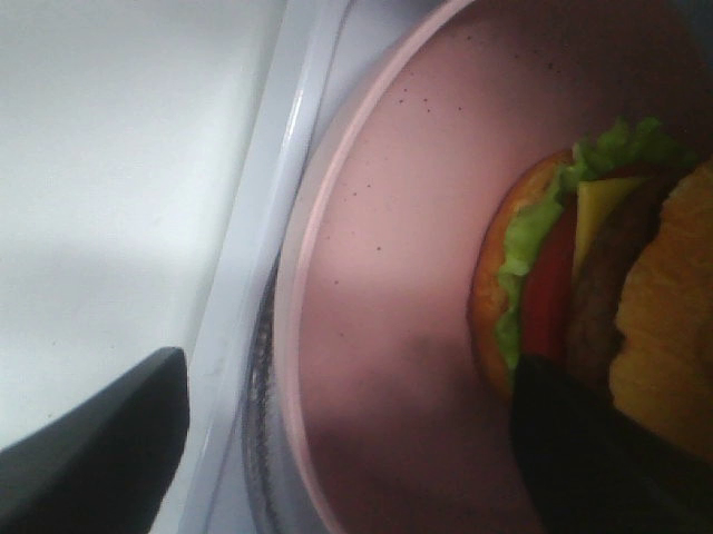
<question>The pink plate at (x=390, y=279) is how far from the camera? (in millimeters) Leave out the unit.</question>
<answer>170</answer>
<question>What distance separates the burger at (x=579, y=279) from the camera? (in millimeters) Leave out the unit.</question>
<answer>154</answer>
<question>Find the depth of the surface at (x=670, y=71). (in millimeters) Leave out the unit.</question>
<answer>189</answer>
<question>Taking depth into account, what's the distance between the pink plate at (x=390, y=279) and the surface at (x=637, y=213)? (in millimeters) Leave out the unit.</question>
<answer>70</answer>
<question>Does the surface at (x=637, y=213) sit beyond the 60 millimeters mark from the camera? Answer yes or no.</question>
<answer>yes</answer>
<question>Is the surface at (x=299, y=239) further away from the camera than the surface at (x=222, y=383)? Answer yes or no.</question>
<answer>no</answer>
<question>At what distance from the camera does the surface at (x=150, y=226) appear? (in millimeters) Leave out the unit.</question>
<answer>194</answer>
